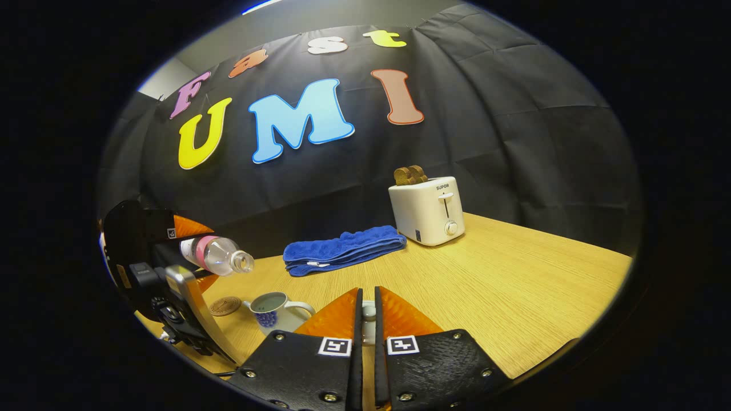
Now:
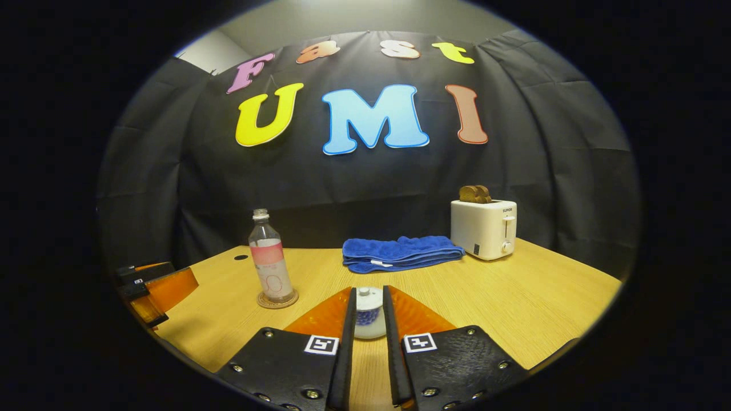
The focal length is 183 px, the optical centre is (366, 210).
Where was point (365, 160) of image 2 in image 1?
[294, 161]
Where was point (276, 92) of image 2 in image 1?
[209, 111]
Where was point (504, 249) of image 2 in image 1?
[449, 230]
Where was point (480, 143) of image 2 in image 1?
[414, 123]
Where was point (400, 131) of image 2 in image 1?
[323, 126]
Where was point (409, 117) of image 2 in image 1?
[332, 110]
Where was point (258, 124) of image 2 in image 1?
[195, 145]
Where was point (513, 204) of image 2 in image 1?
[450, 179]
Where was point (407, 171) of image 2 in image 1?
[336, 165]
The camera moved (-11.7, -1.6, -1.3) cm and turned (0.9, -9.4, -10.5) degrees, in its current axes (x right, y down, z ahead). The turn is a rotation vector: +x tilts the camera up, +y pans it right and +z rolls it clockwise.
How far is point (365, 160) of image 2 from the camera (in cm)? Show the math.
In image 1: (294, 161)
Lens distortion: too large to triangulate
Depth ≈ 63.9 cm
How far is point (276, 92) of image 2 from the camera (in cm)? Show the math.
In image 1: (209, 111)
Lens distortion: too large to triangulate
Depth ≈ 59.7 cm
